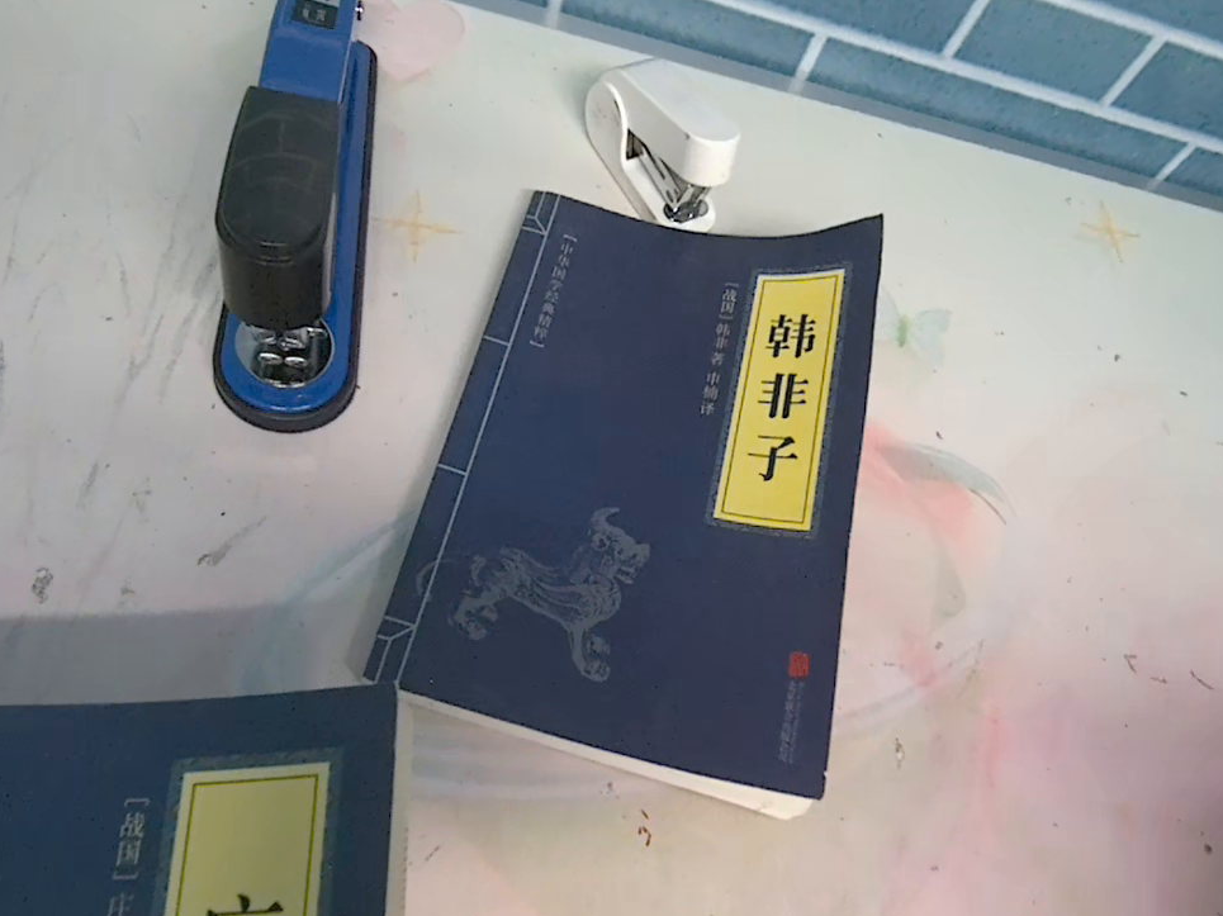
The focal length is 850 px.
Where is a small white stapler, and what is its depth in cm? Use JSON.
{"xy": [662, 139], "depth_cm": 30.3}
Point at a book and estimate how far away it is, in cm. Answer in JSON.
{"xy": [620, 583], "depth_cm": 25.4}
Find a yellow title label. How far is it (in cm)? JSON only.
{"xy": [797, 303], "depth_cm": 28.8}
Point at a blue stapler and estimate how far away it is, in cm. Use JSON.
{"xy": [299, 150], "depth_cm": 22.6}
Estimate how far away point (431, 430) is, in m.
0.272
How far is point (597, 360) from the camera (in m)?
0.285
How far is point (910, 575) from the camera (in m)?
0.297
